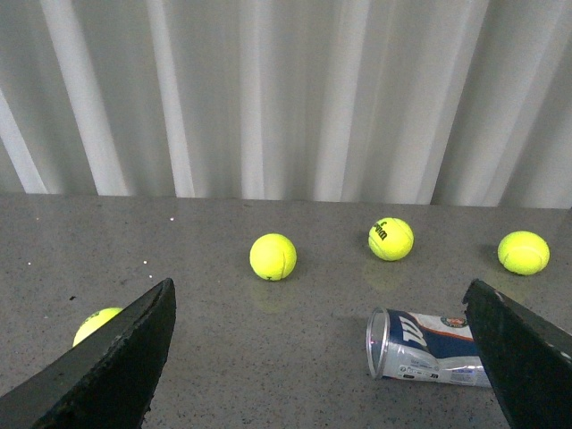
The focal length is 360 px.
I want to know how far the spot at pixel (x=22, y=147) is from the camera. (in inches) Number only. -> 25.8
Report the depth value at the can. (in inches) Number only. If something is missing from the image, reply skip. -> 14.5
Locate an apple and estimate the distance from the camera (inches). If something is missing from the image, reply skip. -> skip
